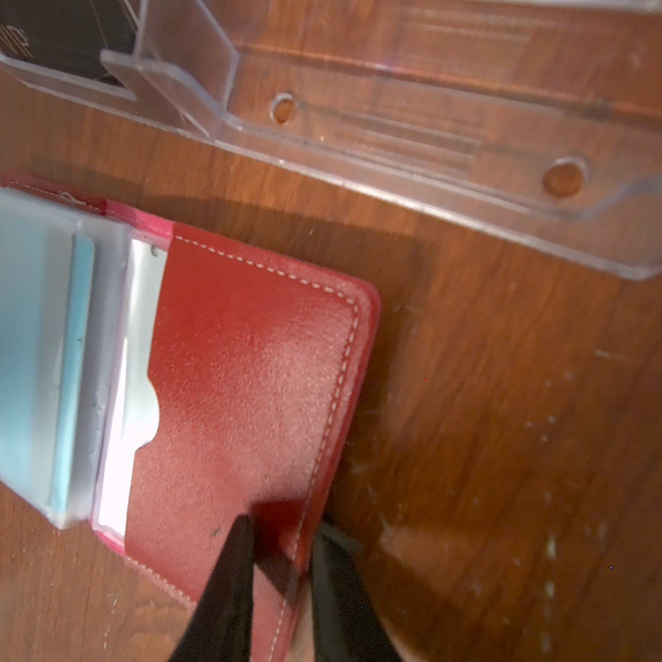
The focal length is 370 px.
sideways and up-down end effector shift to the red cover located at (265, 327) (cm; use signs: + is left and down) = (0.3, -4.7)
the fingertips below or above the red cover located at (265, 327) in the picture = below
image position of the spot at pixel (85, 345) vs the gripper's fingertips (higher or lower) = higher
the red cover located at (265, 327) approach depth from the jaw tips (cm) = 1.6
